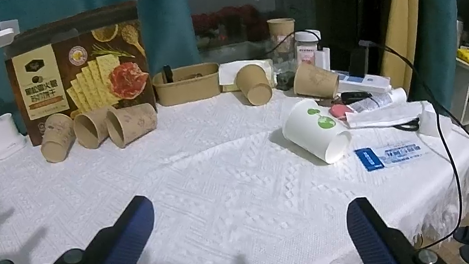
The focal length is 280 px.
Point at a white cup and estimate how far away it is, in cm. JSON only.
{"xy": [315, 132], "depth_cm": 36.9}
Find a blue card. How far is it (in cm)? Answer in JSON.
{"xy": [369, 158], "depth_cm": 37.8}
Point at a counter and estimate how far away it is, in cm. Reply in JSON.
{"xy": [245, 182], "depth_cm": 36.8}
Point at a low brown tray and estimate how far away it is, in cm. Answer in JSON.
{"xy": [188, 85], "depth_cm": 62.2}
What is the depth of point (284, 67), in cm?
68.9
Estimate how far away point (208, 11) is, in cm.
113.8
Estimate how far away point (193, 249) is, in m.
0.274
